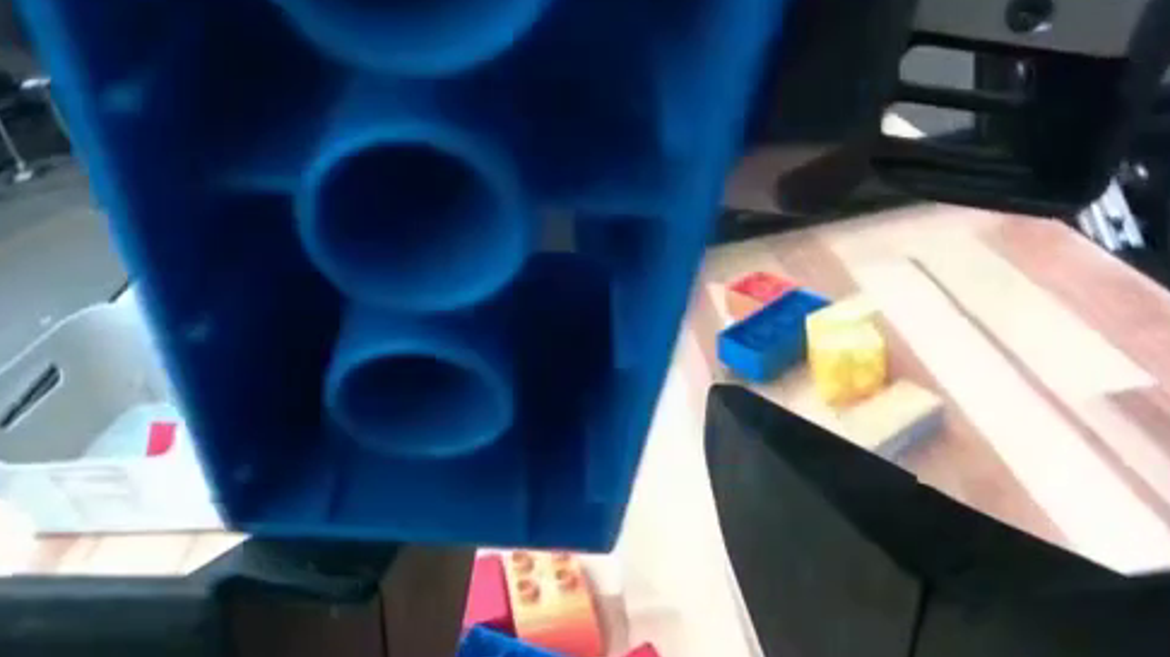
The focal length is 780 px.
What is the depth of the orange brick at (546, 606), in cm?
31.2
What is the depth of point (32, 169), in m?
4.792
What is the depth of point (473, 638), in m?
0.300
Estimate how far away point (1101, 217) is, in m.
0.484
